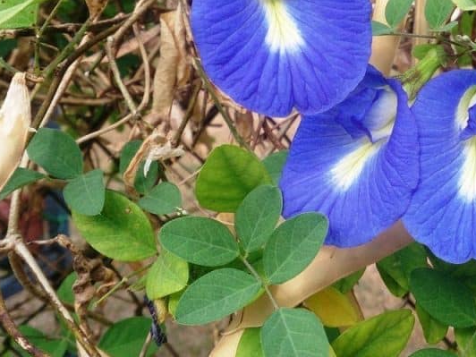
Tell me how far into the scene the point at (298, 6) sits, measured from the camera. Tell me briefly.
Roughly 10.0 inches.

Guess how far the yellowing leaf near (334, 308) is from the lens. Tell me briefly.
11.7 inches or so.

camera to the blue flower near (281, 15) distance pls
Tell me briefly.
Approximately 10.1 inches.

Of the two, the point at (123, 233) and the point at (427, 126), which is closest to the camera? Tell me briefly.
The point at (427, 126), by the look of it.

how far away is the blue flower near (281, 15) from the point at (427, 126)
Answer in a sentence.
The distance is about 1.5 inches.

Looking at this photo, what's the depth of the point at (379, 95)? Tell me briefly.
10.3 inches or so.

